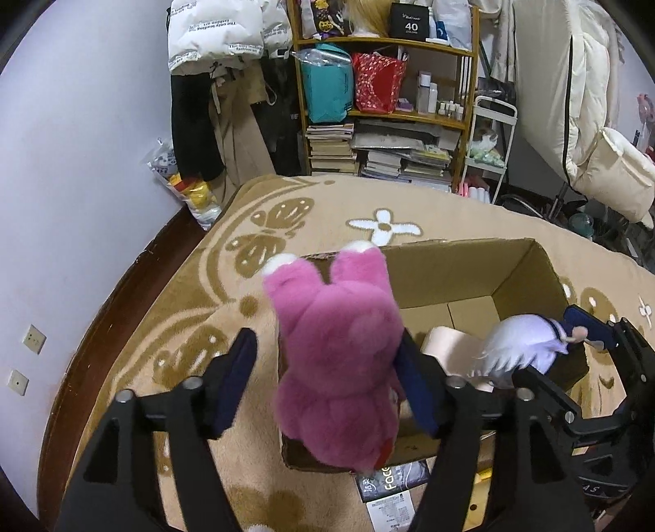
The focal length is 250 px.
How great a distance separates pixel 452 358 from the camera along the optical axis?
0.19 meters

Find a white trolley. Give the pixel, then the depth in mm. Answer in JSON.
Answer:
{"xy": [489, 147], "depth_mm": 811}

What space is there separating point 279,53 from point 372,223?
77.3cm

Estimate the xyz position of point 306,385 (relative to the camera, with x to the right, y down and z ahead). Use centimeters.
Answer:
(-0.8, 5.1, 10.0)

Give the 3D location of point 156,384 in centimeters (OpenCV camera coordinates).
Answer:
(-20.1, 14.1, 23.0)

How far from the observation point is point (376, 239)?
356 mm

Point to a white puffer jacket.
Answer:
[216, 34]

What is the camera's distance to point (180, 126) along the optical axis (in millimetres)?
715

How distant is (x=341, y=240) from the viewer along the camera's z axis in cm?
36.3

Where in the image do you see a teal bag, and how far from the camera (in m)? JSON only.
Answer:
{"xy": [327, 88], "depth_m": 0.758}

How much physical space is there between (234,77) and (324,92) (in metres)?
0.35

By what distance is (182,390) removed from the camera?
0.215ft

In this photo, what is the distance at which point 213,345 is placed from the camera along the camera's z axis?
0.867 ft

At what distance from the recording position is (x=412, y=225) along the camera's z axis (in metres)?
0.38

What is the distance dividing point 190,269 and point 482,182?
1.27 m

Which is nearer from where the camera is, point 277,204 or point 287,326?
point 287,326

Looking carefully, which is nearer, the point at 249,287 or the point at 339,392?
the point at 339,392

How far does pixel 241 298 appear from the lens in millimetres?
298

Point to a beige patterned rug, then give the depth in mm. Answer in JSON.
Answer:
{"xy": [319, 221], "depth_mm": 404}

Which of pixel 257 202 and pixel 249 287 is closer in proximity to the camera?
pixel 249 287

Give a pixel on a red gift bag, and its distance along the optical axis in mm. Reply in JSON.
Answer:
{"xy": [377, 82], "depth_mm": 752}

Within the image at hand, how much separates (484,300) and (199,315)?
367 mm
